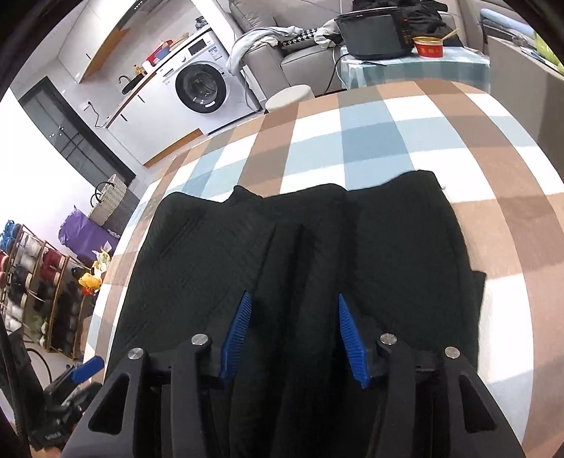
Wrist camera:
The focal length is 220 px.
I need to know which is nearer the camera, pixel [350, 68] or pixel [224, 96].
Pixel [350, 68].
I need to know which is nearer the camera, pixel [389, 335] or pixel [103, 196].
Pixel [389, 335].
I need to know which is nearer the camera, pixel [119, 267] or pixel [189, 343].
Pixel [189, 343].
